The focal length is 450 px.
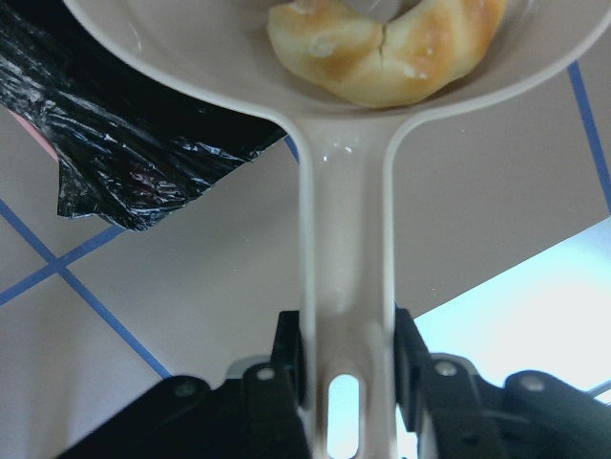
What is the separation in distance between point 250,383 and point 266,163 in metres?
0.297

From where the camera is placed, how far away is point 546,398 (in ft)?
0.308

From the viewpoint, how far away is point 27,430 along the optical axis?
1.536 ft

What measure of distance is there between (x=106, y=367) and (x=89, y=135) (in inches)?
11.03

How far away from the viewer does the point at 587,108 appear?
0.397 m

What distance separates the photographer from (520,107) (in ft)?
1.278

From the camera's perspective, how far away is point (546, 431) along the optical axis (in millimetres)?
91

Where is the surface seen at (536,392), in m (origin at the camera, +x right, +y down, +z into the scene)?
(0.048, 0.035, 0.096)

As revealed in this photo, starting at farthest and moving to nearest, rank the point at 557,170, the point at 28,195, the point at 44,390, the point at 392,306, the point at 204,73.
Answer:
the point at 44,390, the point at 557,170, the point at 28,195, the point at 204,73, the point at 392,306

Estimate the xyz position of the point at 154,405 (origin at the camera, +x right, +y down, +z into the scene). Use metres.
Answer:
(-0.033, 0.037, 0.093)

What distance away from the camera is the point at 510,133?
1.303ft

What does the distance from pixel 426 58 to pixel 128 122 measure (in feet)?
0.588

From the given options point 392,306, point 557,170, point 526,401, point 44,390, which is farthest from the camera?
point 44,390

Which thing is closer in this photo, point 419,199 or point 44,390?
point 419,199

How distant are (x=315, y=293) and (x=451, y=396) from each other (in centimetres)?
5.5

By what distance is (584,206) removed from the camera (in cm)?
43.6

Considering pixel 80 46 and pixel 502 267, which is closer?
pixel 80 46

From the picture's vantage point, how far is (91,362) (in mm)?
443

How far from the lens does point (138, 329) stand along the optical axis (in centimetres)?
43.4

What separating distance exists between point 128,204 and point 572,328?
0.478 meters

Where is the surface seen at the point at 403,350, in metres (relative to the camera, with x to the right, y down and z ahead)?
(0.025, 0.033, 0.121)

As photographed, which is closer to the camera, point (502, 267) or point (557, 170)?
point (557, 170)

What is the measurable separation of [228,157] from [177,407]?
0.653ft
